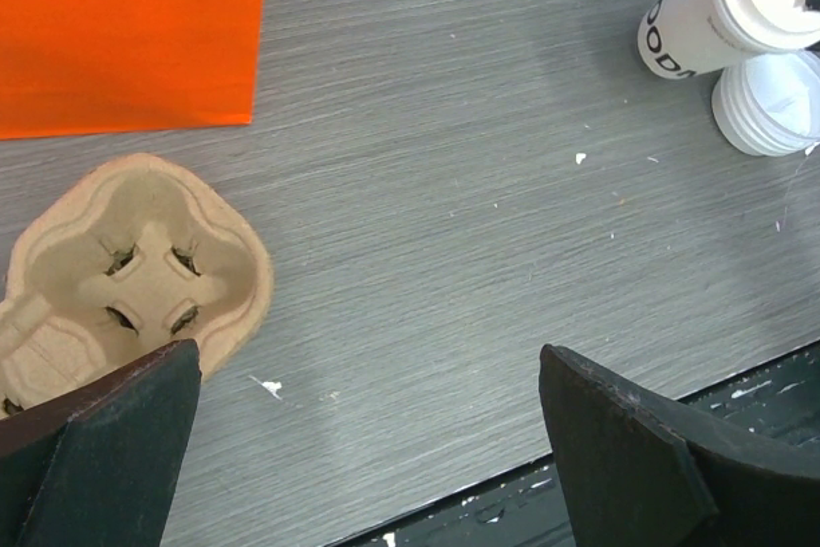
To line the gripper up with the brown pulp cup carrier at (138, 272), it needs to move 12.4 centimetres left.
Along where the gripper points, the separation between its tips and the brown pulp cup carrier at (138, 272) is 12.0 centimetres.
